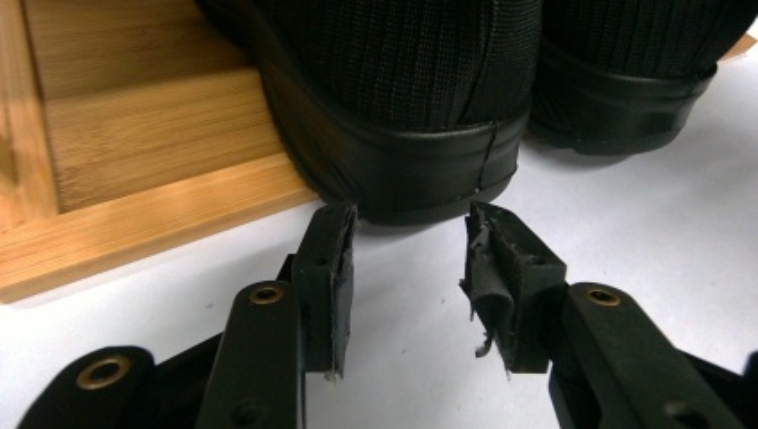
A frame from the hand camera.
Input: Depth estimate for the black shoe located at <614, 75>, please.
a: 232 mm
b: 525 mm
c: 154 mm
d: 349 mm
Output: c
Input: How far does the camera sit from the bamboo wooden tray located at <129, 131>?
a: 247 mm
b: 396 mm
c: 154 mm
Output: c
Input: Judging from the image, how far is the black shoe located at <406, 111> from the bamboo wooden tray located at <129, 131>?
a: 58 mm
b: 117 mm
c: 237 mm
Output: b
